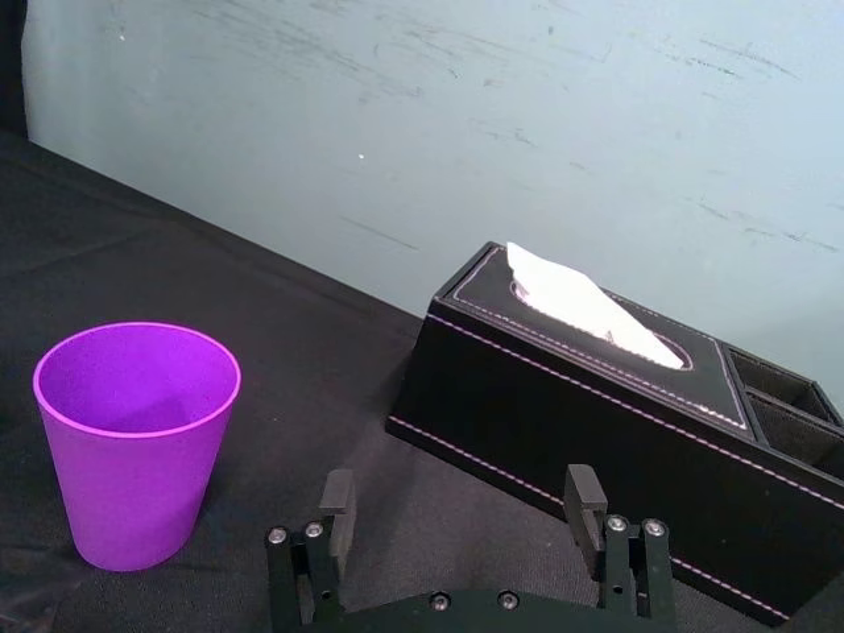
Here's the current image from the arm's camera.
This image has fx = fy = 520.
Tell me the actual length of the purple cup. In centimetres, please. Don't use digits. -> Nine centimetres
Can you estimate how far the tissue box at column 594, row 394 is from the purple cup at column 132, row 447 (centimetres)? Don't use digits. -> Twenty centimetres
